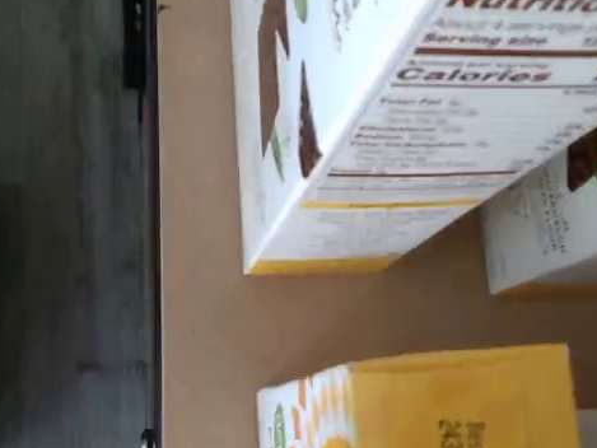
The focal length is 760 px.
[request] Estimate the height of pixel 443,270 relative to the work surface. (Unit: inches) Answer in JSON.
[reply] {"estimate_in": 0.0}
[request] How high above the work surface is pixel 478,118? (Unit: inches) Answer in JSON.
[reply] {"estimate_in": 5.8}
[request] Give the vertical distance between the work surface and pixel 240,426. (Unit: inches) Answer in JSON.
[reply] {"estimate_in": 0.0}
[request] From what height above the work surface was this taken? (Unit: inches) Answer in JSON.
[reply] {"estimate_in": 10.5}
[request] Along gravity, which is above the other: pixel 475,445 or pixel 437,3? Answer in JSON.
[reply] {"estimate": "pixel 437,3"}
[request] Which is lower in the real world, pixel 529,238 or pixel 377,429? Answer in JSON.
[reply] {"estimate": "pixel 529,238"}
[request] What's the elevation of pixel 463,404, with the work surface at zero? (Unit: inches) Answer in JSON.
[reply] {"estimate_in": 5.2}
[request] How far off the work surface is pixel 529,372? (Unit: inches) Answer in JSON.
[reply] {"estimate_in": 5.2}
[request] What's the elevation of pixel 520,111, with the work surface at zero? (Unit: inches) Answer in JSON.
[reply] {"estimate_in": 5.9}
